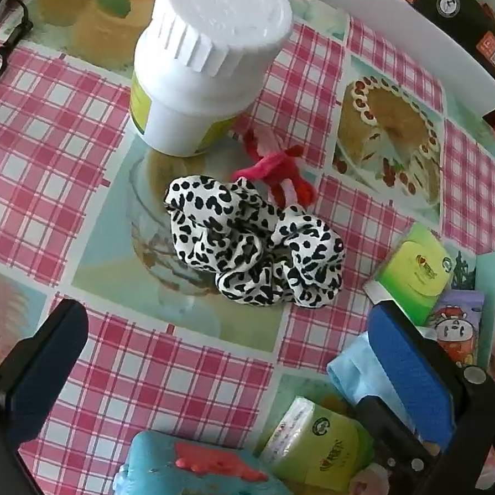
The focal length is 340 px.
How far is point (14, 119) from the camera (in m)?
0.164
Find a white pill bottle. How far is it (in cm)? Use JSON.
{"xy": [211, 53], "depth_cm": 10.1}
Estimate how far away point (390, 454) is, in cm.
11.3
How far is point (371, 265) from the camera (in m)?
0.211
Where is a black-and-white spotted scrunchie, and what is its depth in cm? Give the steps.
Position in the image: (255, 249)
Edges: (224, 296), (272, 203)
Size in pixels = sqrt((272 - 224)^2 + (296 - 203)^2) = 105 px
Real size ≈ 5.2 cm
Depth = focal length * real size / size in pixels = 340 * 5.2 / 105 = 16.8 cm
